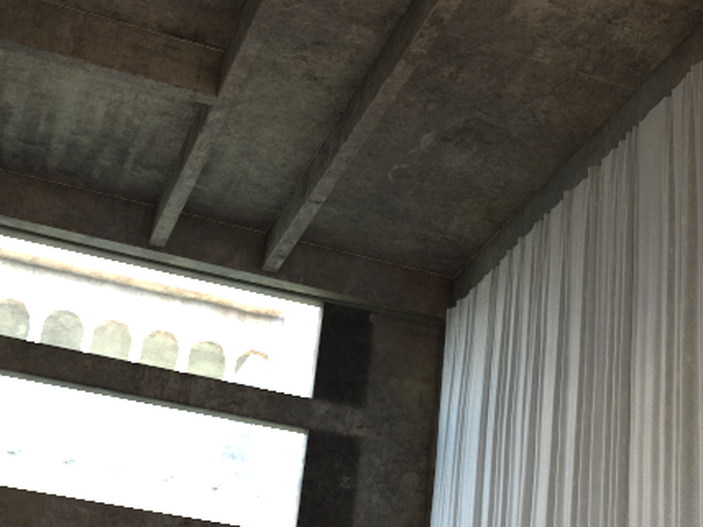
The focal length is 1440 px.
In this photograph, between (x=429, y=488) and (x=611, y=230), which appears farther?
(x=429, y=488)

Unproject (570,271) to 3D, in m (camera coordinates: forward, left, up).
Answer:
(14.93, -2.29, -0.08)

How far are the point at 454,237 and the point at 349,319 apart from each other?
1844 millimetres

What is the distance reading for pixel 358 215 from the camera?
1799 centimetres

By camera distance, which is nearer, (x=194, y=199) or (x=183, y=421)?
(x=194, y=199)

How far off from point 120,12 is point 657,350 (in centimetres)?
629

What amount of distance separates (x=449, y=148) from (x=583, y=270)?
2535mm

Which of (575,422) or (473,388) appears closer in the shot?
(575,422)

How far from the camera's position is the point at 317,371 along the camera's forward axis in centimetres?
1852

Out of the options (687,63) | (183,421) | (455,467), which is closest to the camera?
(687,63)

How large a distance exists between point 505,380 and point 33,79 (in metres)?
6.04

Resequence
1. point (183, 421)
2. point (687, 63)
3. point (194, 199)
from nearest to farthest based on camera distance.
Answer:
1. point (687, 63)
2. point (194, 199)
3. point (183, 421)

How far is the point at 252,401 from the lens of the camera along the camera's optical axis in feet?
59.3

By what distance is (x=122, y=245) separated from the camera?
59.3 ft

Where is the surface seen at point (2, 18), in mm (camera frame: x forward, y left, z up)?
(14472, 3324, 2335)

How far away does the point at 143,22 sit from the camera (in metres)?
14.8

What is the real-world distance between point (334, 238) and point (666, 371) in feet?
23.3

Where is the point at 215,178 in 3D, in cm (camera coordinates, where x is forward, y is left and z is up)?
(1754, 159, 100)

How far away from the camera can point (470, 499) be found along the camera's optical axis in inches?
639

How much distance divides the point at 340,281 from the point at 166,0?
5382 mm

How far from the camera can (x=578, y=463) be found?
13.7m

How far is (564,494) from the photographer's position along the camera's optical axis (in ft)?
45.3

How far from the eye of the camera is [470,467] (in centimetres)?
1645
